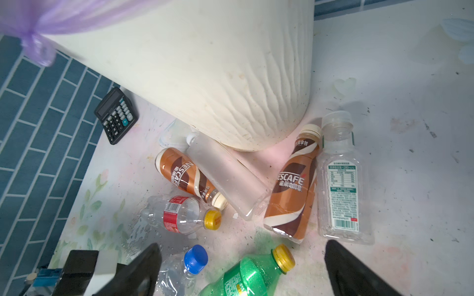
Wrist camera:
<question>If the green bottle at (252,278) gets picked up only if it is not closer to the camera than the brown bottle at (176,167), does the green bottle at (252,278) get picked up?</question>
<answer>no</answer>
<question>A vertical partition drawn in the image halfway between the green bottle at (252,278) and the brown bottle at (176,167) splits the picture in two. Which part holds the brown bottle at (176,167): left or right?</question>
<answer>left</answer>
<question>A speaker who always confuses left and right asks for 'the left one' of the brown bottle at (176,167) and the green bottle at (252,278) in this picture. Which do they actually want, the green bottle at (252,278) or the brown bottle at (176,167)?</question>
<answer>the green bottle</answer>
